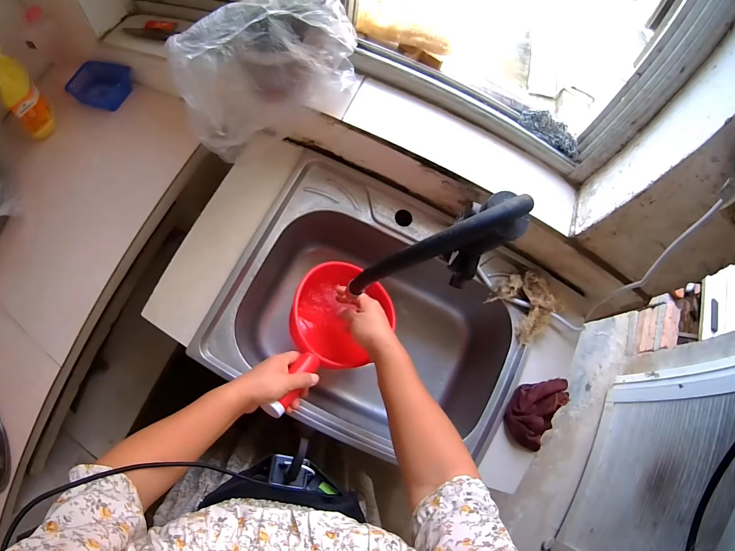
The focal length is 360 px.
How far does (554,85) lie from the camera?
243.9 cm

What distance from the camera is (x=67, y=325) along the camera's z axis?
48.8 centimetres

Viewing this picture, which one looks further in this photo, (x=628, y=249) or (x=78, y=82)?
(x=78, y=82)

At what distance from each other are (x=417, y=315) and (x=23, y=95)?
985mm

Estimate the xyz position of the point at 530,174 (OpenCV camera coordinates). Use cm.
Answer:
(28.7, -16.2, 56.3)

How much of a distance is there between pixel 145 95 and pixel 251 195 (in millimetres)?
391

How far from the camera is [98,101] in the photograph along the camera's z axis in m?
0.58

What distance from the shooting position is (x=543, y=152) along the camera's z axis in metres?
0.56

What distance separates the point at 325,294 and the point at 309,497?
1.122ft

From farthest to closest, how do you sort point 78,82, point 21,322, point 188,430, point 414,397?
point 78,82
point 21,322
point 414,397
point 188,430

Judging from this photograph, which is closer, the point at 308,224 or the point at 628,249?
the point at 628,249

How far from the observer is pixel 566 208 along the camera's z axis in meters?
0.56

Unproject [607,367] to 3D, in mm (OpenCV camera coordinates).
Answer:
(1240, 485, 1508)

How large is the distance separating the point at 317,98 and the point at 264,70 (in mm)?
135

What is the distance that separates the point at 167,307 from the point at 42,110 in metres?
0.53

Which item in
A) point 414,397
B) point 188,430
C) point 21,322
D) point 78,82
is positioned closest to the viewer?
point 188,430

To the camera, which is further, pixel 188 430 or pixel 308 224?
pixel 308 224

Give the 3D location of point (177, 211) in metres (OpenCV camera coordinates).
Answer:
(-0.550, -0.182, 0.941)

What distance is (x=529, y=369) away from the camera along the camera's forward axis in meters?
0.60

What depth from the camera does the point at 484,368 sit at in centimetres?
69.3

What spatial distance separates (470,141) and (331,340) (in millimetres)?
413

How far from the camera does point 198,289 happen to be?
538 mm

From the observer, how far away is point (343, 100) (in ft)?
1.71
